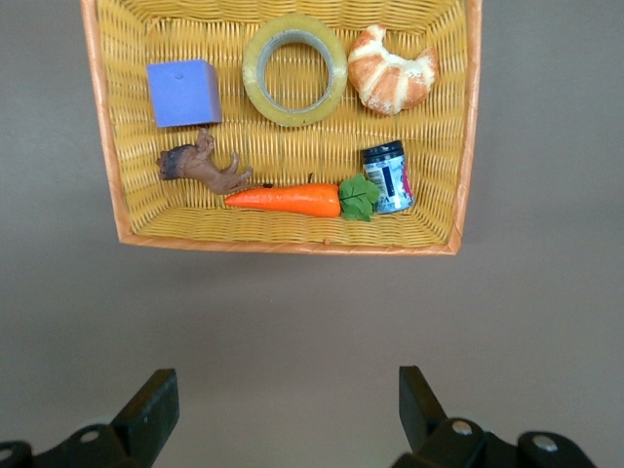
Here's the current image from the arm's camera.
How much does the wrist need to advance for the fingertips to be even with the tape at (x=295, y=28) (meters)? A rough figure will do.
Close to 0.26 m.
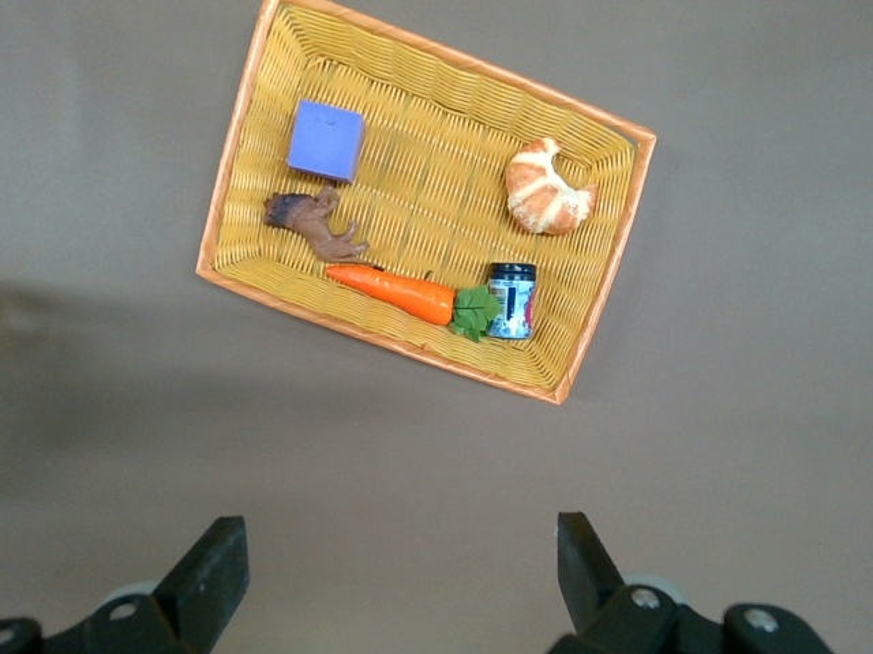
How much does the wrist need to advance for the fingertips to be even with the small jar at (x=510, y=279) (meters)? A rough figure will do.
Close to 0.39 m.
